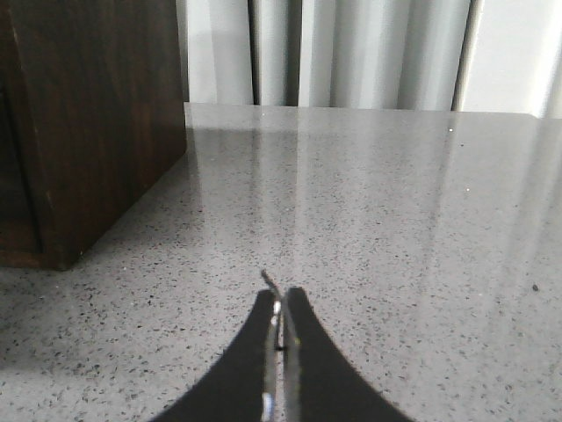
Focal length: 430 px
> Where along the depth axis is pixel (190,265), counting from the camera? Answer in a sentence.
It's 28.8cm away.
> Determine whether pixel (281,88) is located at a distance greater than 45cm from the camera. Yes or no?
yes
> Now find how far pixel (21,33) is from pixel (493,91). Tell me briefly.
Just about 66.8cm.
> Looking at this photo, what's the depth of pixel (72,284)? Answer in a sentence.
I'd say 26.6cm.
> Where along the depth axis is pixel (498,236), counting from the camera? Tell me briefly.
About 32.8cm.
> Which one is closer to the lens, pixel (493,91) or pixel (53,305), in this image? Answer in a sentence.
Pixel (53,305) sits closer.
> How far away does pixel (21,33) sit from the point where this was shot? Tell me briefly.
Approximately 21.8cm.
